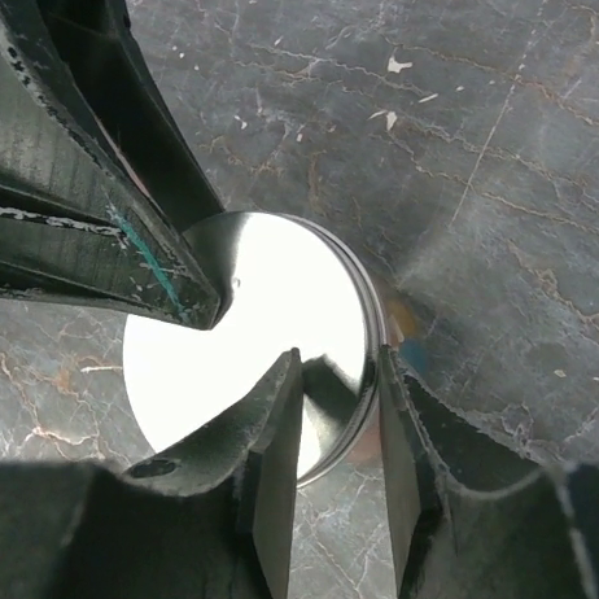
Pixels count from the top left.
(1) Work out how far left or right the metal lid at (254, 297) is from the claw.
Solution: 2.5 centimetres to the left
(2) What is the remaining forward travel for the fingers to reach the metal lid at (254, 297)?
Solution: 2.2 centimetres
